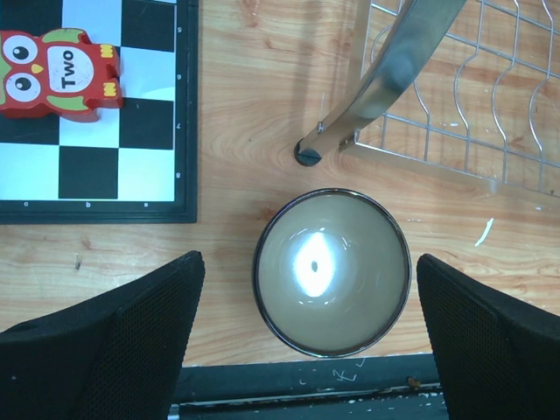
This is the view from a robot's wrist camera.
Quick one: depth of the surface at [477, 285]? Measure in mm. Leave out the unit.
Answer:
104
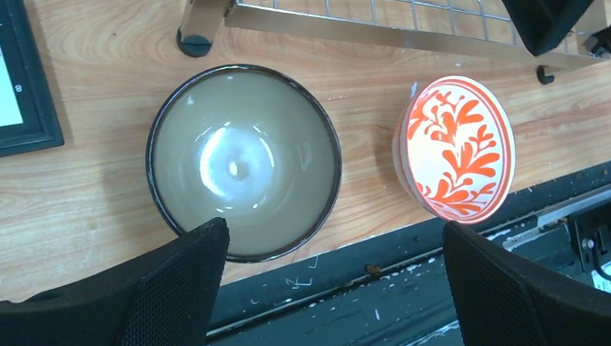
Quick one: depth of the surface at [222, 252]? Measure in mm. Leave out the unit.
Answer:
146
